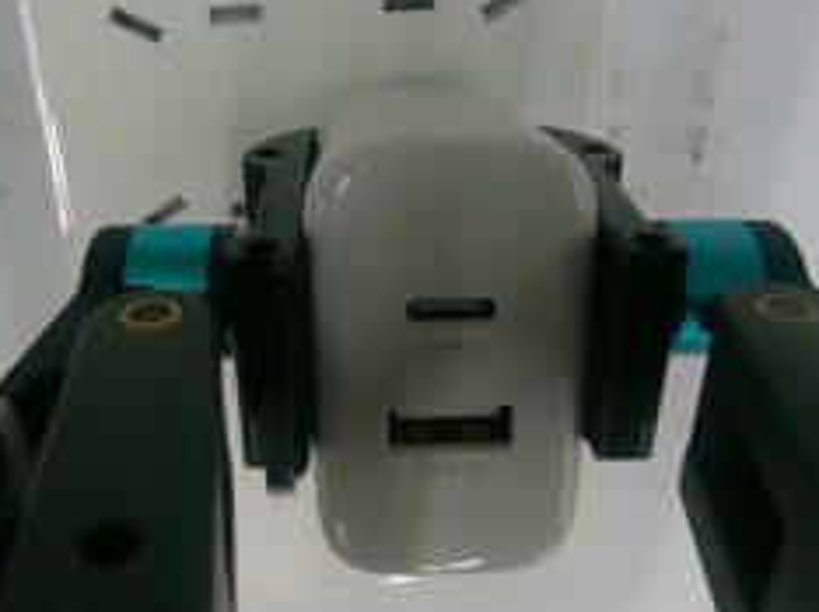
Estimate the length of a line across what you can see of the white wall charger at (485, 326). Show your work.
Real span ≈ 3.0 cm
Edges: (316, 326), (586, 326)
Span in the image = 586 − 316 = 270 px
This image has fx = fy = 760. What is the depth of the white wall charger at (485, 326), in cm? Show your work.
Depth = focal length × real span / span in the image = 760 × 3.0 / 270 = 8.4 cm
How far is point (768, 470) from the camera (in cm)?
6.2
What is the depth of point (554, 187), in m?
0.080
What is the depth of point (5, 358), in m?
0.155
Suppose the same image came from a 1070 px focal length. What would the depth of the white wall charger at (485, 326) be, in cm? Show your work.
Depth = focal length × real span / span in the image = 1070 × 3.0 / 270 = 11.9 cm
